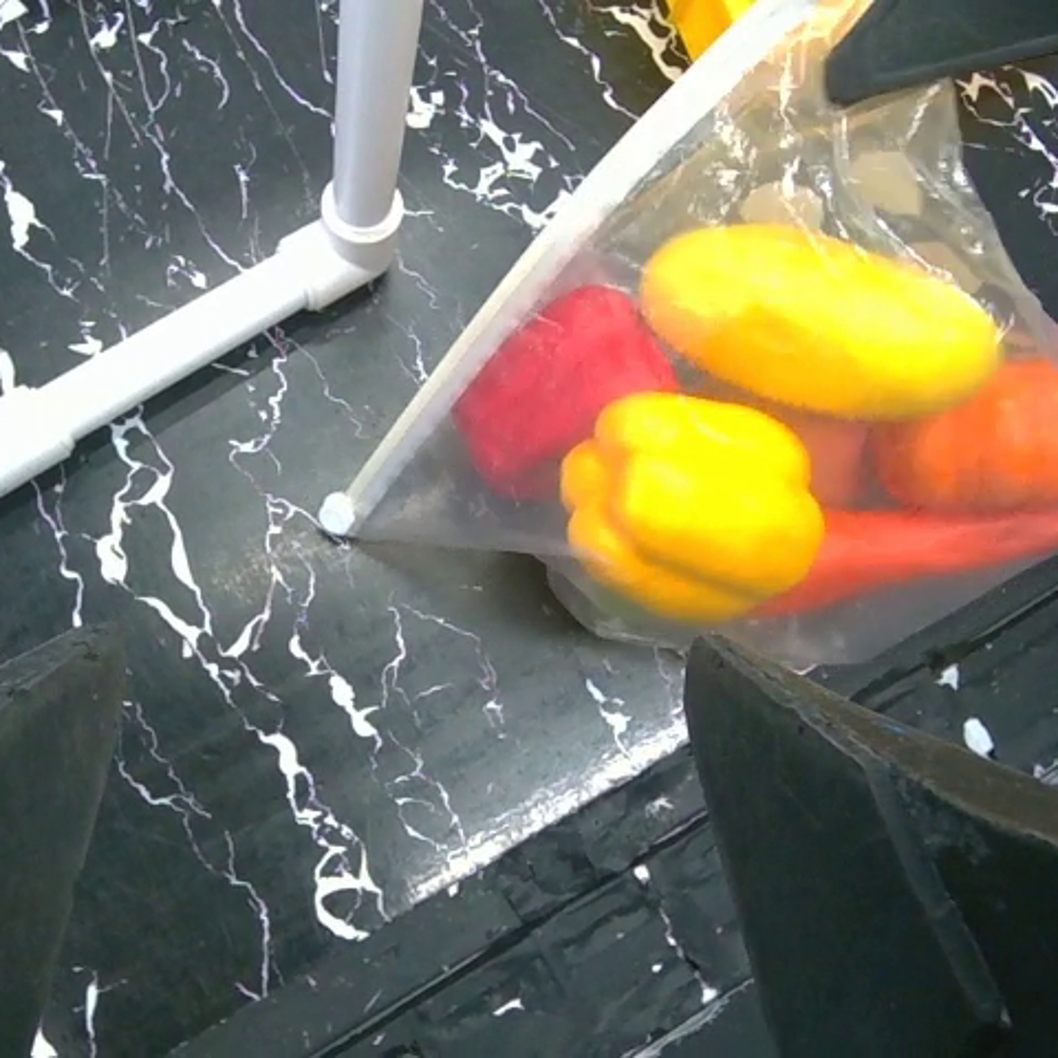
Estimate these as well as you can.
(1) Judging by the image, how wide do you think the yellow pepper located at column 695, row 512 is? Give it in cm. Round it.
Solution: approximately 9 centimeters
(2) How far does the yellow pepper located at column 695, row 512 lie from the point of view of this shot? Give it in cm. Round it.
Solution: approximately 30 centimeters
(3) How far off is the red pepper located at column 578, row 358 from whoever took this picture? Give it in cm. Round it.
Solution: approximately 30 centimeters
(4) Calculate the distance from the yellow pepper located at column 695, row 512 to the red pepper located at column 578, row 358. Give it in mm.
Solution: approximately 62 millimeters
